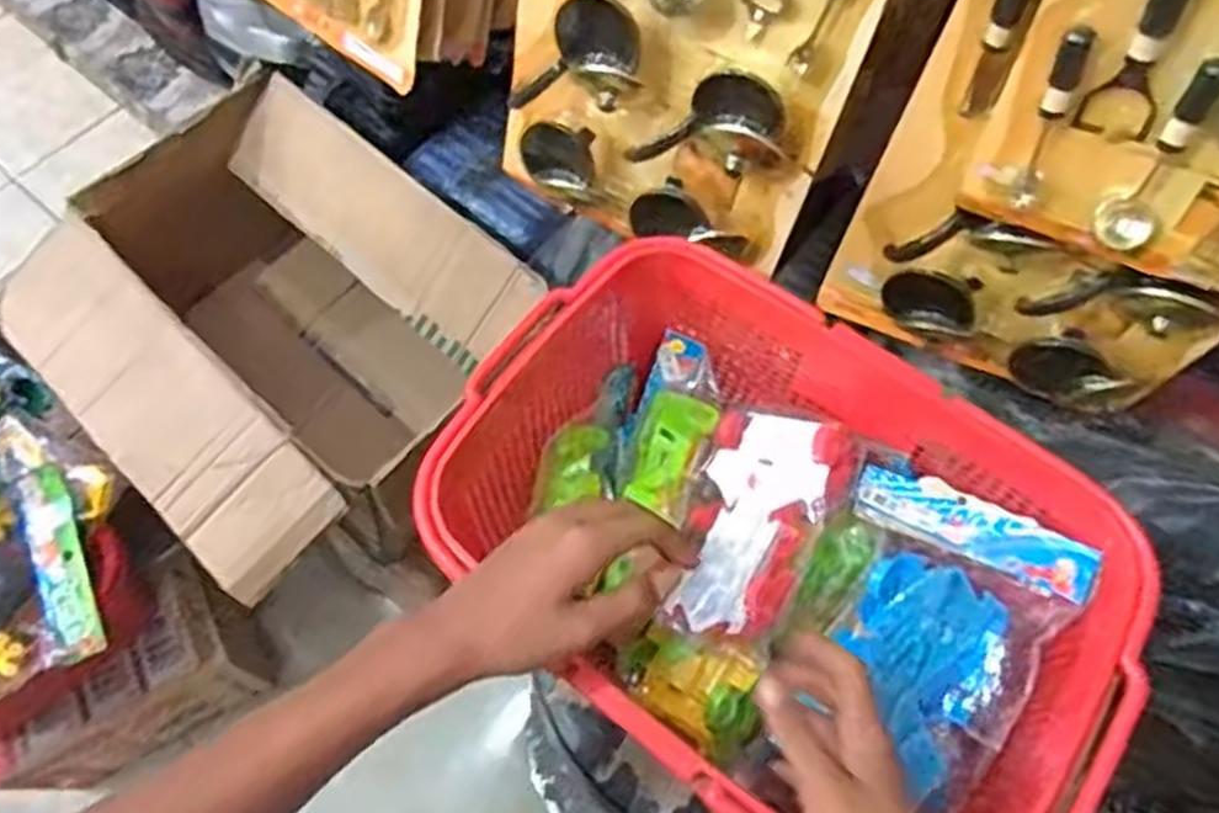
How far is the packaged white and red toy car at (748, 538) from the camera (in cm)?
66.0
